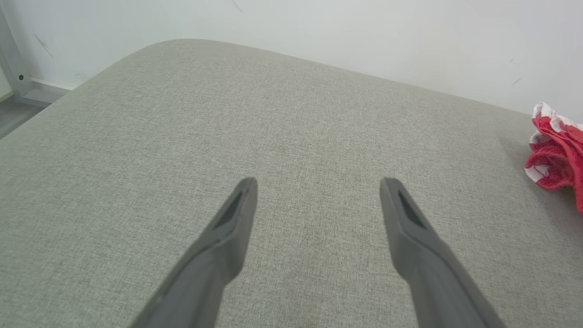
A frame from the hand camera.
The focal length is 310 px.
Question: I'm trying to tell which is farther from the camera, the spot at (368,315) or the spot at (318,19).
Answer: spot at (318,19)

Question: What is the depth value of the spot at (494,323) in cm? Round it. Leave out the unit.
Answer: 6

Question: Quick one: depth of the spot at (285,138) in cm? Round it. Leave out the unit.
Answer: 29

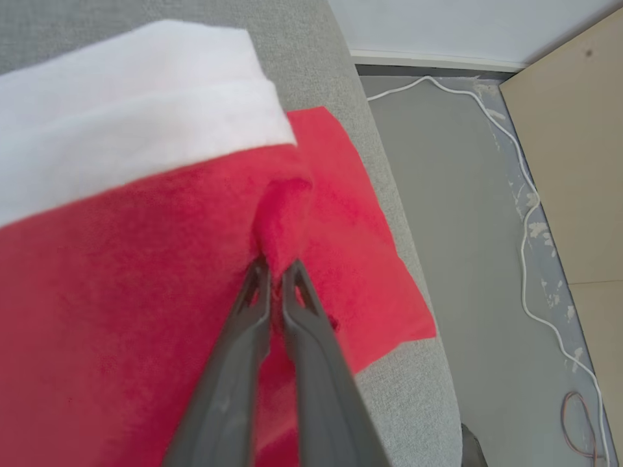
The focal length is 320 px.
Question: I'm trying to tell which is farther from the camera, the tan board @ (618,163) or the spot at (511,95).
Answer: spot at (511,95)

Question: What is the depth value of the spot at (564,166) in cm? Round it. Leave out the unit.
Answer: 78

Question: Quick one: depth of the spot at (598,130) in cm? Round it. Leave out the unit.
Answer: 71

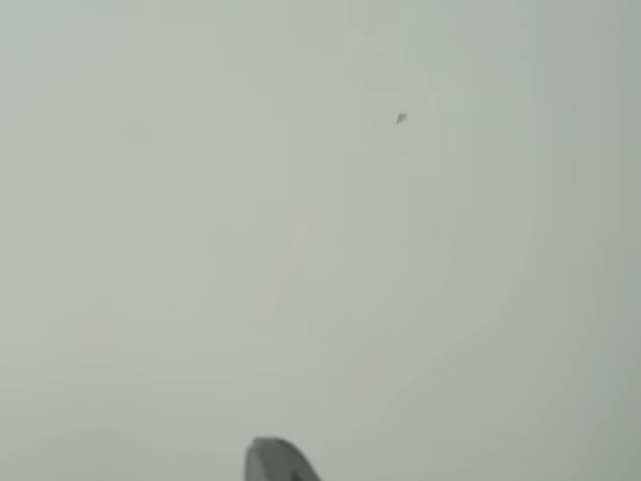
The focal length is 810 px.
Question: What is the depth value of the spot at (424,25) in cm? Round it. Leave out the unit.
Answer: 50

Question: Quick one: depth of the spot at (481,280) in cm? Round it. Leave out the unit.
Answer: 56

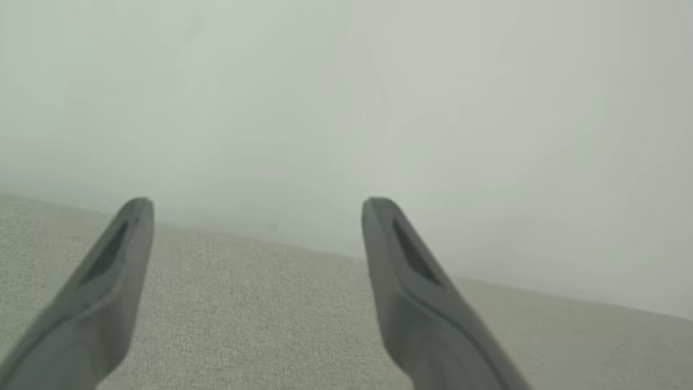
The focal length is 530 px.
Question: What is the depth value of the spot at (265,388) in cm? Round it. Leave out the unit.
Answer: 28

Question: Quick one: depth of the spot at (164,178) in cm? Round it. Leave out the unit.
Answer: 53

